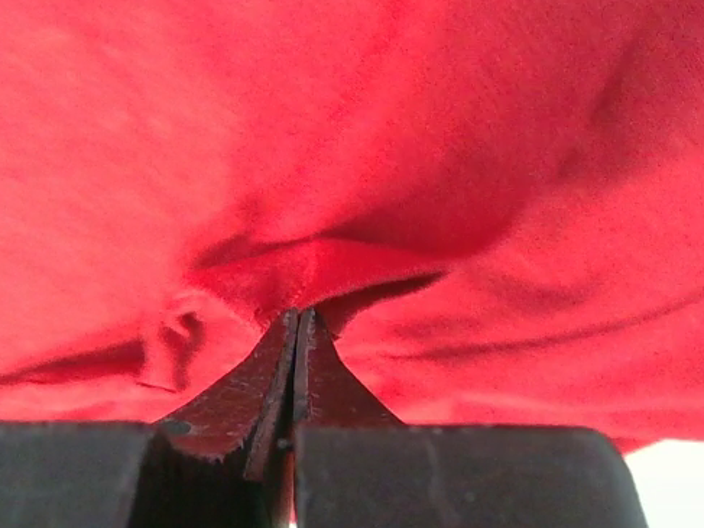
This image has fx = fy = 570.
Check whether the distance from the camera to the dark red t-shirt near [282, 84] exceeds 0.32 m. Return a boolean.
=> false
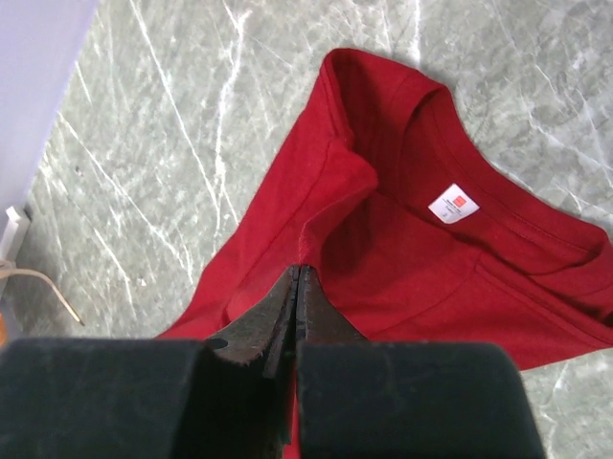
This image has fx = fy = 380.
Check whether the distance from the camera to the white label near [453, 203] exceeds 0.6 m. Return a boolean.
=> false
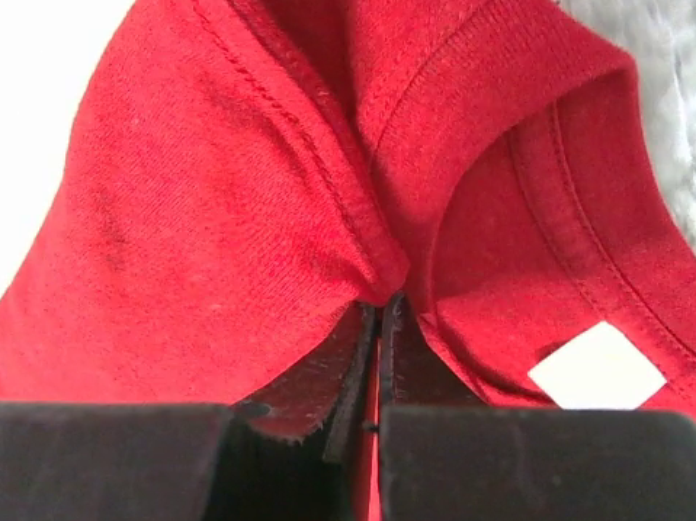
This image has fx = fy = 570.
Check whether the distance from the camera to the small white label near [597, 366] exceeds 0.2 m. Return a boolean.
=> false
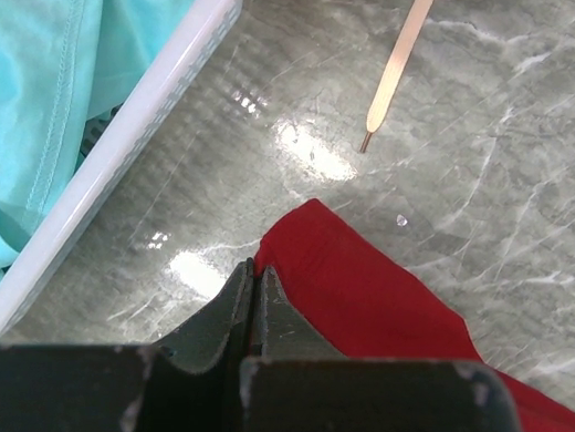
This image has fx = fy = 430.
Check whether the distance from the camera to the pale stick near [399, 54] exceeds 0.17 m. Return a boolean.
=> true
